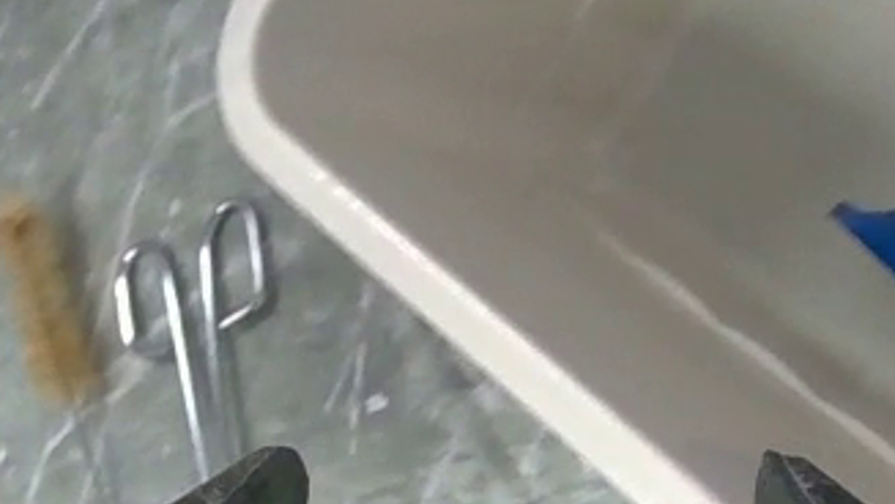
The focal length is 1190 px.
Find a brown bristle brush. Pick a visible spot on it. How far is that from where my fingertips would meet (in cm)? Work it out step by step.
Where the fingertips would meet: at (528, 478), depth ≈ 14.9 cm
Brown bristle brush: at (26, 239), depth ≈ 49.5 cm
Ahead = object depth - fingertip depth = 49.5 - 14.9 = 34.6 cm
Right of the fingertips ≈ -22.4 cm
Down from the fingertips ≈ -5.6 cm
Total distance = sqrt(ahead^2 + right^2 + down^2) = sqrt(34.6^2 + (-22.4)^2 + (-5.6)^2) = 41.6 cm
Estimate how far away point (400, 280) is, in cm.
24.6
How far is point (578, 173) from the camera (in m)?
0.382
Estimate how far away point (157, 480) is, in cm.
47.6
